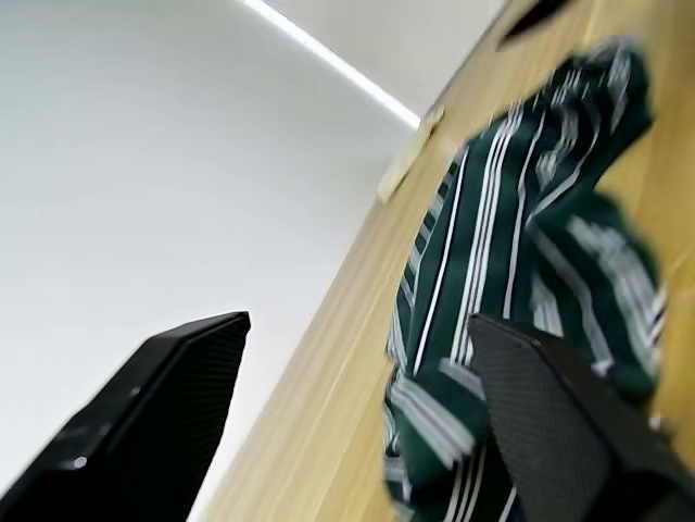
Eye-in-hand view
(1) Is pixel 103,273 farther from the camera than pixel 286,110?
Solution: No
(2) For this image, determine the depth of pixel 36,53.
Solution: It's roughly 0.637 metres from the lens.
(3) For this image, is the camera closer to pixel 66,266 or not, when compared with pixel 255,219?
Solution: Yes
